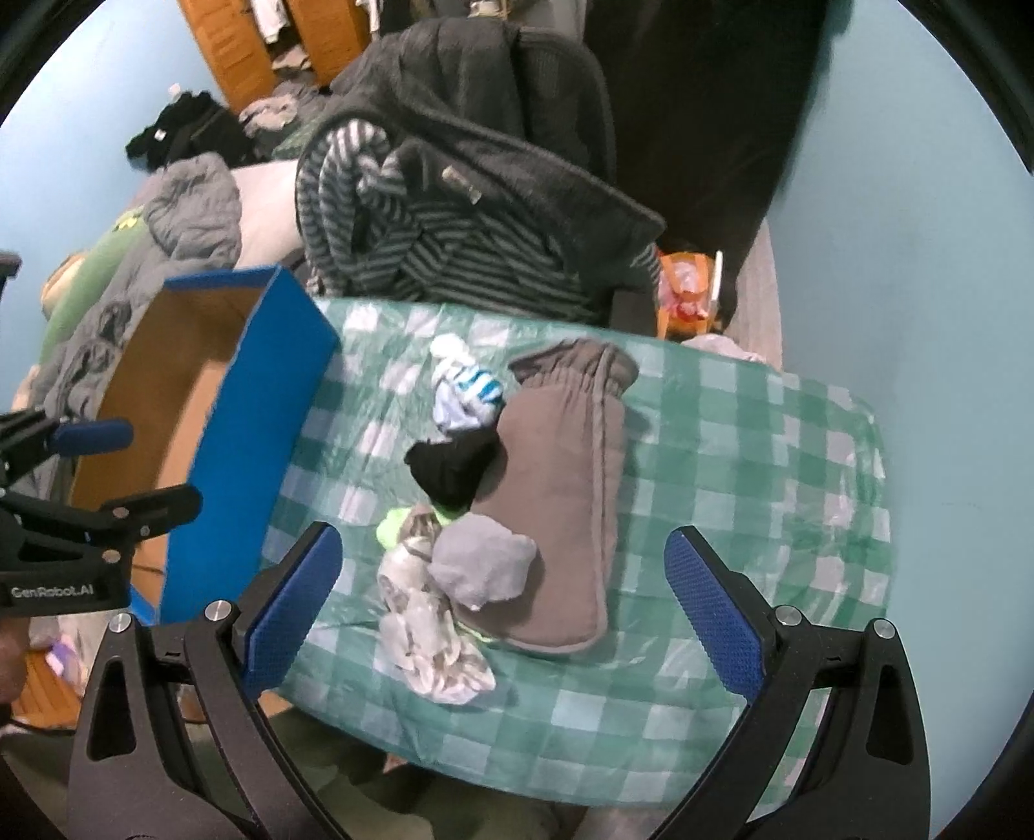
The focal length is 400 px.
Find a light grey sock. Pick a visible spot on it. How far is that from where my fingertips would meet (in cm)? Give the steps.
Where the fingertips would meet: pixel (503, 529), depth ≈ 12.9 cm
Light grey sock: pixel (479, 561), depth ≈ 21.1 cm
Forward = object depth - fingertip depth = 21.1 - 12.9 = 8.2 cm
Right of the fingertips ≈ -1.3 cm
Down from the fingertips ≈ 4.2 cm
Total distance = √(forward² + right² + down²) = √(8.2² + (-1.3)² + 4.2²) = 9.3 cm
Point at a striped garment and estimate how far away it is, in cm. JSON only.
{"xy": [375, 240], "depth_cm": 54.4}
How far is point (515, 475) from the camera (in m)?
0.25
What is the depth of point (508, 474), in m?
0.25
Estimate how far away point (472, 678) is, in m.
0.21
